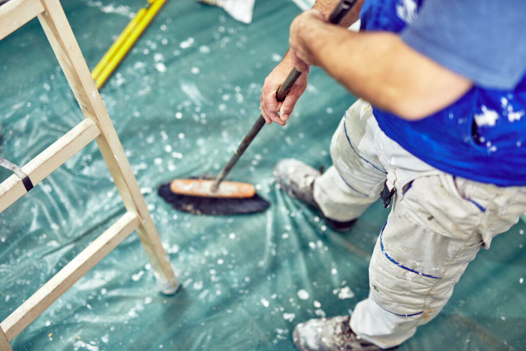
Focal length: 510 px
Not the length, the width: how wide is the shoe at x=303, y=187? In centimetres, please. Roughly 12cm.
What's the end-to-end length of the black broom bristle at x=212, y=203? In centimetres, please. around 33cm
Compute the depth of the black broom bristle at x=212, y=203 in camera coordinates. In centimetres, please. 157cm or so.
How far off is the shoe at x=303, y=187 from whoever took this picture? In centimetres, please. Close to 156cm.
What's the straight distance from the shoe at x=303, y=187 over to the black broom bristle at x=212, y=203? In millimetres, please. It comes to 286mm.
